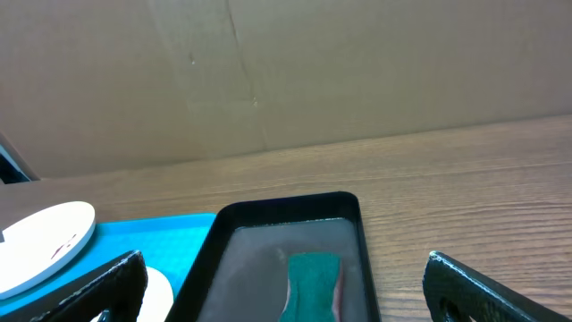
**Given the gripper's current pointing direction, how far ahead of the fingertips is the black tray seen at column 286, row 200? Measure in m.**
approximately 0.262m

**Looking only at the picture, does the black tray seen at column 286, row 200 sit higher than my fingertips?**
yes

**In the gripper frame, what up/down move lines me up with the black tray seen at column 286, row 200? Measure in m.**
0.142m down

